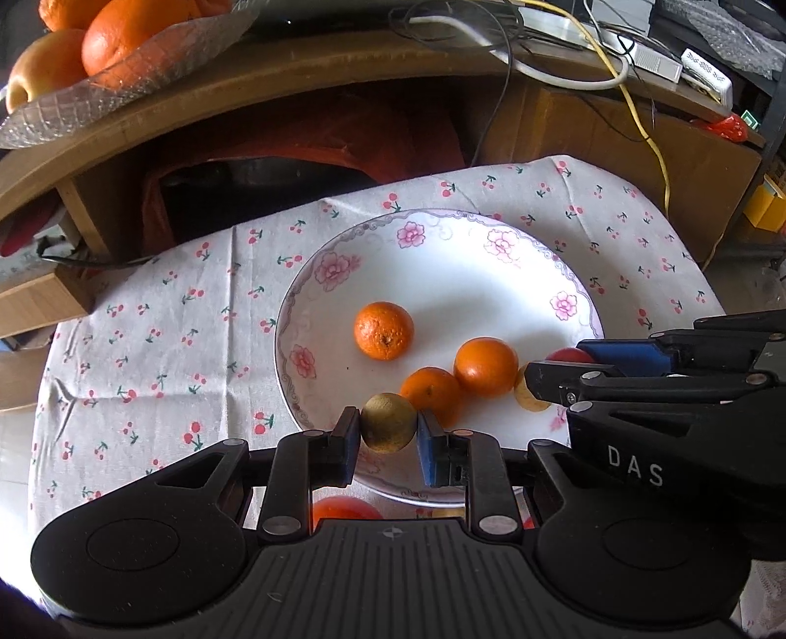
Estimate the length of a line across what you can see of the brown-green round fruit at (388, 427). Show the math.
True span ≈ 2.5 cm
Edges: (388, 392), (388, 453)
Apparent span = 453 - 392 = 61 px
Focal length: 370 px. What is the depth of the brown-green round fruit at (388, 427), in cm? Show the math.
Distance = focal length × true span / apparent span = 370 × 2.5 / 61 = 15.2 cm
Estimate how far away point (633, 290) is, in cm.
24.5
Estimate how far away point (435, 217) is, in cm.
24.0
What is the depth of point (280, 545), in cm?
5.4
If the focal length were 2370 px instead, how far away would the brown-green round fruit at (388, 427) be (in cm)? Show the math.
Distance = focal length × true span / apparent span = 2370 × 2.5 / 61 = 97.1 cm
